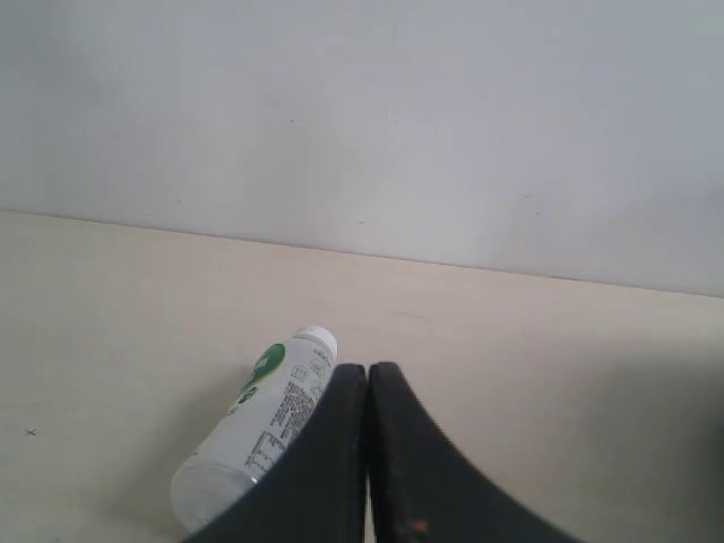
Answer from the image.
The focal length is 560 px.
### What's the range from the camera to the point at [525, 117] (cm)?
63.4 centimetres

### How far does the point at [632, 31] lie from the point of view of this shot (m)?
0.578 metres

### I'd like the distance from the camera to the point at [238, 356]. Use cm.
50.8 centimetres

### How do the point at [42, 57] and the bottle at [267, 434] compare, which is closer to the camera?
the bottle at [267, 434]

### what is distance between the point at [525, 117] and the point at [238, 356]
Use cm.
40.7 centimetres

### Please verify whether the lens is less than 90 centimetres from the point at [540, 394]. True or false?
true

